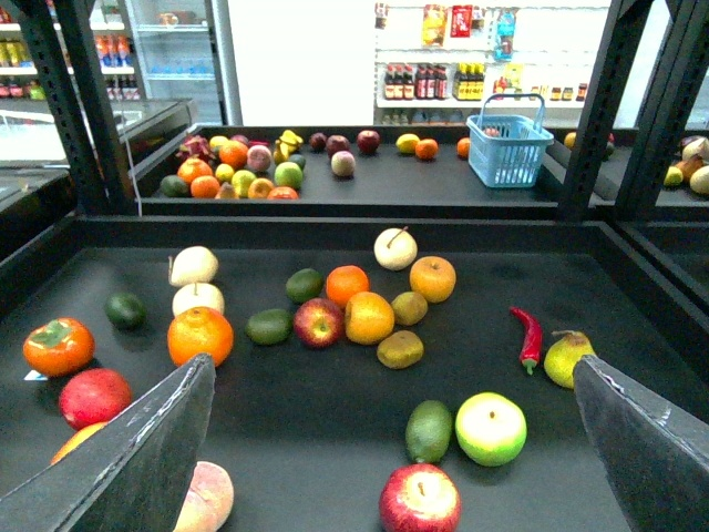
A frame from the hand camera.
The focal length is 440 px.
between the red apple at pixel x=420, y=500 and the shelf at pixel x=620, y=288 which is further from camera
shelf

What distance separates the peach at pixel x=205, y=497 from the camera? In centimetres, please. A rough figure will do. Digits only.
44

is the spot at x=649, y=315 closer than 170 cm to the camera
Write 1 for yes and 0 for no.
1

